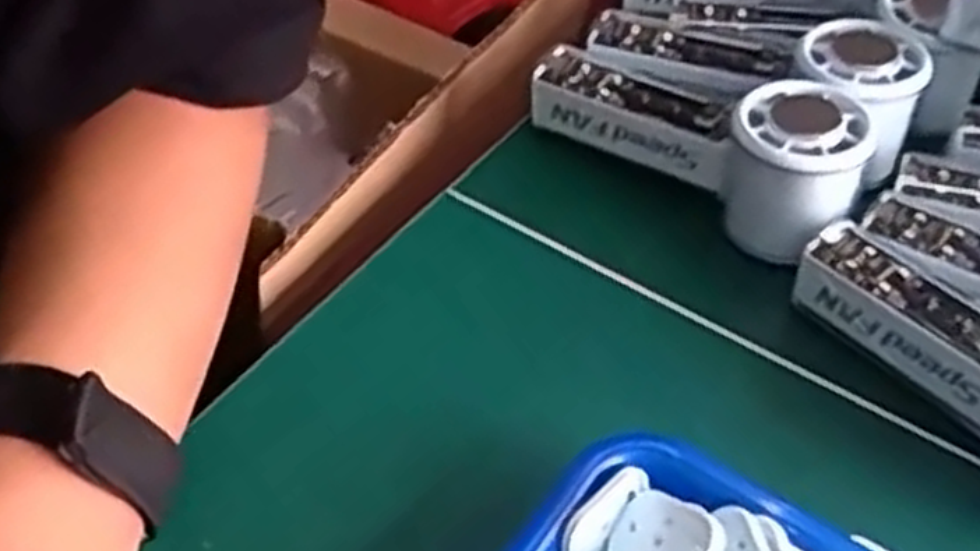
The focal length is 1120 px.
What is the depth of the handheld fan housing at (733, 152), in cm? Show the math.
Endpoints: (560, 46), (842, 220)
Real span ≈ 14.8 cm
Span in pixels = √((842 - 560)² + (220 - 46)²) = 331 px
Depth = focal length × real span / span in pixels = 1120 × 14.8 / 331 = 50.1 cm
